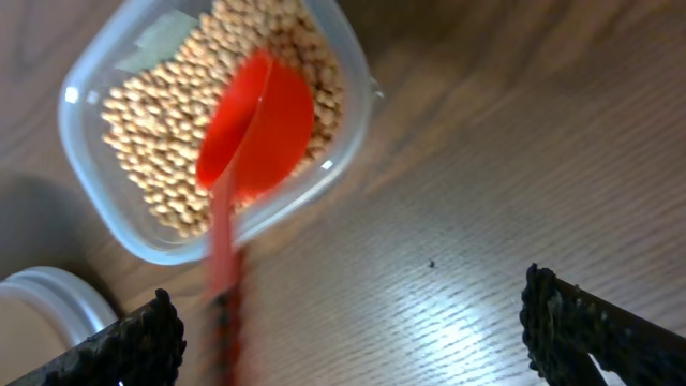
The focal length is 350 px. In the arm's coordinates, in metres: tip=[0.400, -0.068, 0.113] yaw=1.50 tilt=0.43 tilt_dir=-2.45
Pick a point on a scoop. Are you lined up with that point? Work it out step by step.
Scoop: at (253, 148)
Where the gripper would land: (402, 224)
Offset right in the image: about -0.052 m
Offset up in the image: about 0.046 m
Image right, in the arm's axes = (cos(yaw), sin(yaw)) = (cos(1.50), sin(1.50)) = (0.071, 0.997)
Image up, in the arm's axes = (-sin(yaw), cos(yaw)) = (-0.997, 0.071)
Move = offset right * image right + offset up * image up = -0.052 * (0.071, 0.997) + 0.046 * (-0.997, 0.071) = (-0.050, -0.049) m
New position = tip + move = (0.400, -0.068) + (-0.050, -0.049) = (0.350, -0.117) m
Length of the move = sqrt((-0.050)^2 + (-0.049)^2) = 0.070 m
Lined up (within 0.02 m)? 0.070 >= 0.02, so no
